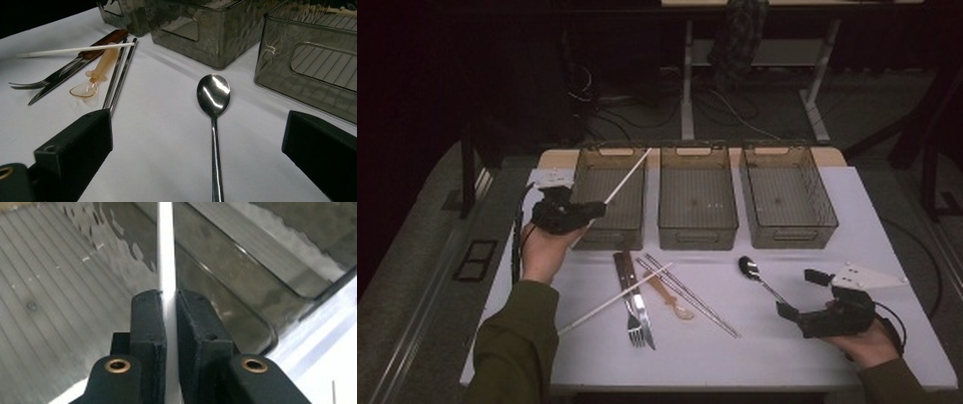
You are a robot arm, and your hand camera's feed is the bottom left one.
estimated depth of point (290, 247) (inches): 14
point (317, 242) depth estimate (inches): 13
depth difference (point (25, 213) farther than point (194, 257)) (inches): 3
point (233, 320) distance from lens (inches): 7
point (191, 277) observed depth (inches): 7
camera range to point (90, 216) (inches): 10
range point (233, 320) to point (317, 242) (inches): 8
